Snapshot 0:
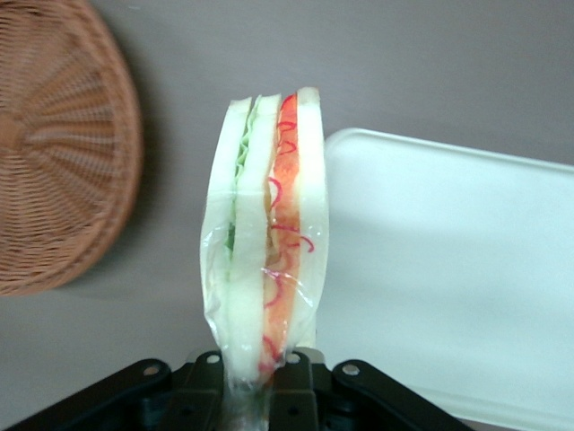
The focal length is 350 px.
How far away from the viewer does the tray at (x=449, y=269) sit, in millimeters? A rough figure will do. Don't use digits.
Three hundred thirty-five millimetres
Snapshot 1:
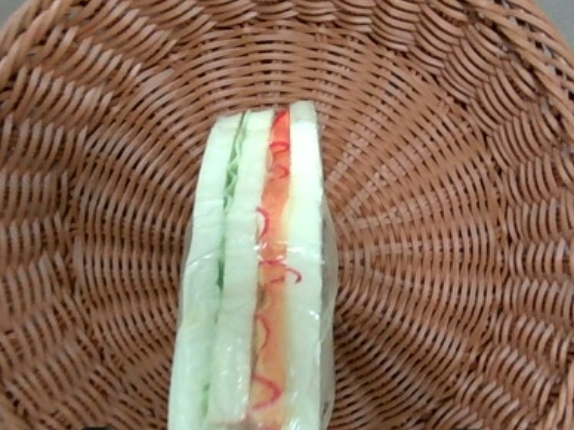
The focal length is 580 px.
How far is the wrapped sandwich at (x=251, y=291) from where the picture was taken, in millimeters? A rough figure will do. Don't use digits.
One hundred ninety millimetres
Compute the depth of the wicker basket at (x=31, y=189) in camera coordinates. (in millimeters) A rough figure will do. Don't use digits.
Two hundred seventy-five millimetres
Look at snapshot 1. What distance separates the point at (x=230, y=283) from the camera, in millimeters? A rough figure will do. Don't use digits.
One hundred ninety-two millimetres
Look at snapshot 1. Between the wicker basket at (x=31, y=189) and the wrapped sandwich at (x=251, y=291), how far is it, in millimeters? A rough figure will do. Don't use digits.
One hundred forty-one millimetres
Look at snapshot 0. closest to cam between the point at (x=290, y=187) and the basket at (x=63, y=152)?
The point at (x=290, y=187)
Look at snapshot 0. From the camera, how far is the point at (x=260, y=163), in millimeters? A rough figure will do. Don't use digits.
One hundred forty-four millimetres
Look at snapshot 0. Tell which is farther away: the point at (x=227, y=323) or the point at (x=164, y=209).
The point at (x=164, y=209)
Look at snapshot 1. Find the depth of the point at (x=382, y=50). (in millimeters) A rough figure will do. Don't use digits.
Two hundred seventy-one millimetres
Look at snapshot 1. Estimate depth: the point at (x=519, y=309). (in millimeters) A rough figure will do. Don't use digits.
Two hundred sixty-five millimetres
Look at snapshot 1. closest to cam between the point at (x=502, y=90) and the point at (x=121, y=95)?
The point at (x=502, y=90)
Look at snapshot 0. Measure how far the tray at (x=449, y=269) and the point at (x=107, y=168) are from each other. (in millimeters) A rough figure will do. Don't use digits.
Three hundred forty millimetres
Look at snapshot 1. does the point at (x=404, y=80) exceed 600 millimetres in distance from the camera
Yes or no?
No
